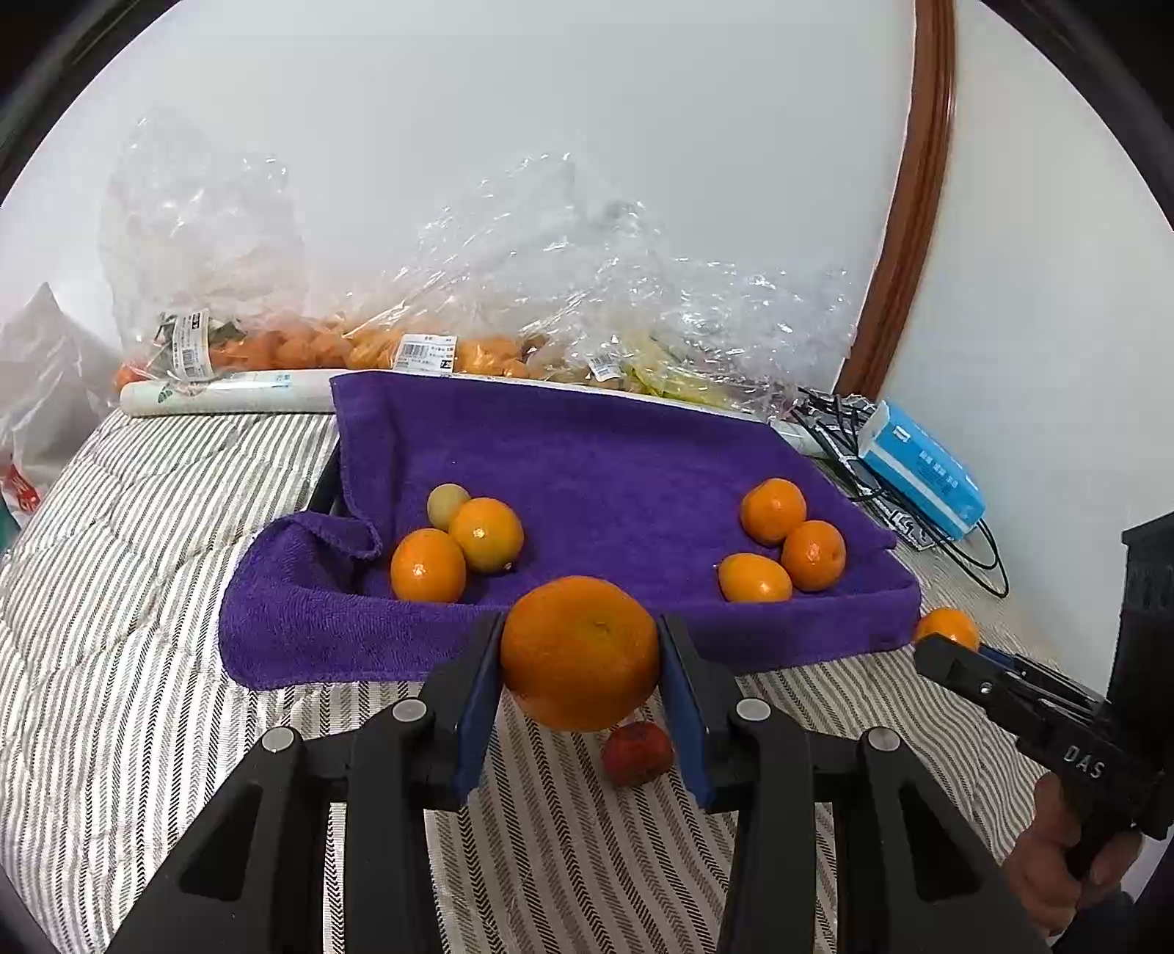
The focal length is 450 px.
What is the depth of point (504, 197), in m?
0.328
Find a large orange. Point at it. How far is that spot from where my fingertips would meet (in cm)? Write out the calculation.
Where the fingertips would meet: pixel (579, 627), depth ≈ 13.1 cm
Large orange: pixel (580, 654), depth ≈ 9.7 cm
Ahead = object depth - fingertip depth = 9.7 - 13.1 = -3.4 cm
Right of the fingertips ≈ 0.0 cm
Down from the fingertips ≈ -0.3 cm
Total distance = √(ahead² + right² + down²) = √((-3.4)² + 0.0² + (-0.3)²) = 3.4 cm
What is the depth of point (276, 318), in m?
0.323
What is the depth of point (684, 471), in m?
0.330
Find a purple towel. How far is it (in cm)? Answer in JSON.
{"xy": [588, 470], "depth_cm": 30.2}
